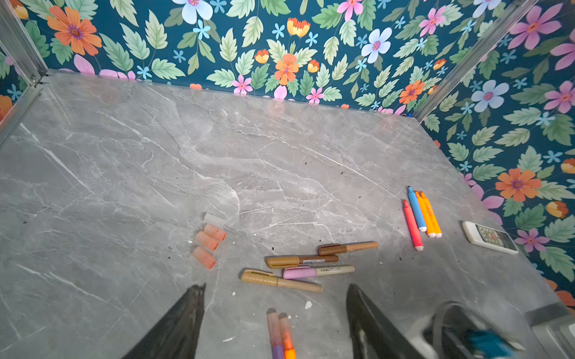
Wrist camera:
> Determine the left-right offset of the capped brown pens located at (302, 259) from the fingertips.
4.8 cm right
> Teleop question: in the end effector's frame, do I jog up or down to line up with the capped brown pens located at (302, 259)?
Down
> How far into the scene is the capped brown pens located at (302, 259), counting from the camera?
About 34.8 cm
